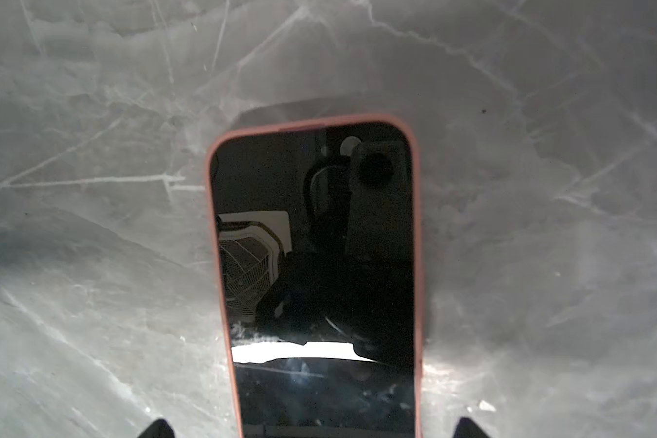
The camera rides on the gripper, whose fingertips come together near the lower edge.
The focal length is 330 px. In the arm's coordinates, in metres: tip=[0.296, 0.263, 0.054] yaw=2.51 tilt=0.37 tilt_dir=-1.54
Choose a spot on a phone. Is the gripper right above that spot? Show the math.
Phone: at (312, 187)
Going straight down, the gripper lands at: (323, 373)
Gap right in the picture ≈ -0.003 m
Gap up in the picture ≈ 0.066 m
Picture right, in the arm's axes = (cos(yaw), sin(yaw)) = (cos(2.51), sin(2.51)) = (-0.807, 0.590)
Picture up, in the arm's axes = (-sin(yaw), cos(yaw)) = (-0.590, -0.807)
Move = gap right × picture right + gap up × picture up = -0.003 × (-0.807, 0.590) + 0.066 × (-0.590, -0.807) = (-0.037, -0.055) m
Target = tip + move = (0.296, 0.263) + (-0.037, -0.055) = (0.259, 0.208) m
Length of the move = √((-0.037)² + (-0.055)²) = 0.066 m
Lined up (within 0.02 m)? 0.066 ≥ 0.02, so no
